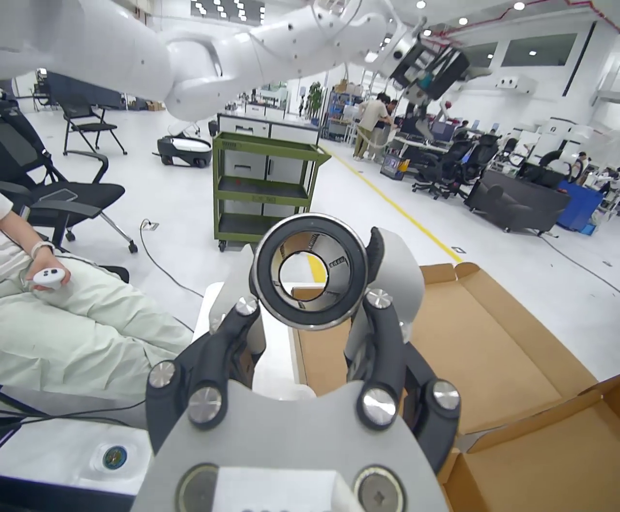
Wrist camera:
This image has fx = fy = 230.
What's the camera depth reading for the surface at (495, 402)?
0.34 meters, roughly.
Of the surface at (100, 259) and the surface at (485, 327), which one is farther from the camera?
The surface at (100, 259) is the more distant one.
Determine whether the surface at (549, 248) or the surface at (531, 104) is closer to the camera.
Should be the surface at (549, 248).
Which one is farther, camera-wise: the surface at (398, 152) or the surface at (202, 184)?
The more distant is the surface at (398, 152).
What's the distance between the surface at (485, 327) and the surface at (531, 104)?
It's about 6.17 meters.
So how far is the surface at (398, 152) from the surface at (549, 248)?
Close to 2.68 meters.
